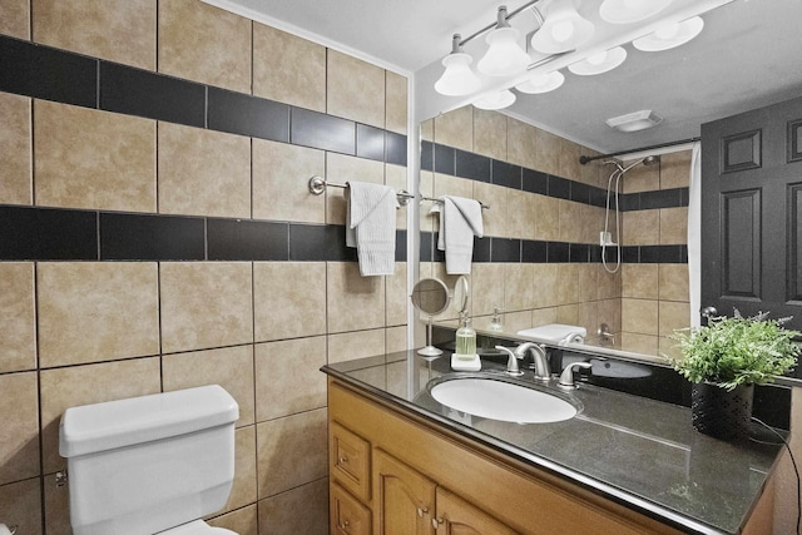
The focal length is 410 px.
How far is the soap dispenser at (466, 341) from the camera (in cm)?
156.2
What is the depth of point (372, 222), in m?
1.659
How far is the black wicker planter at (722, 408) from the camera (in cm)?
90.9
